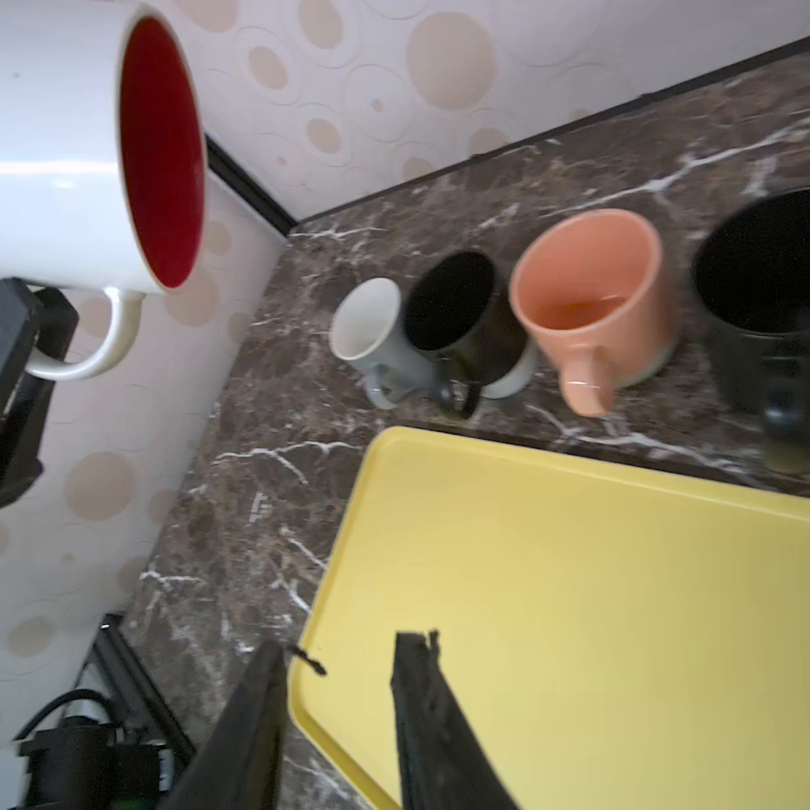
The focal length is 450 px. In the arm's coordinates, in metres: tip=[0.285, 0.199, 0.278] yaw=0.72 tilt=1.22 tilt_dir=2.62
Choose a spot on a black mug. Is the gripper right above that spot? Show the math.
Black mug: at (802, 279)
Where the gripper would land: (645, 712)
Error right in the image: about 0.158 m
Error up in the image: about 0.185 m
Image right, in the arm's axes = (cos(yaw), sin(yaw)) = (cos(0.72), sin(0.72)) = (0.752, 0.659)
Image up, in the arm's axes = (-sin(yaw), cos(yaw)) = (-0.659, 0.752)
Move = error right * image right + error up * image up = 0.158 * (0.752, 0.659) + 0.185 * (-0.659, 0.752) = (-0.003, 0.243) m
New position = tip + move = (0.285, 0.199) + (-0.003, 0.243) = (0.282, 0.442) m
Distance to move = sqrt((-0.003)^2 + 0.243^2) = 0.243 m
Lined up (within 0.02 m)? 0.243 >= 0.02, so no
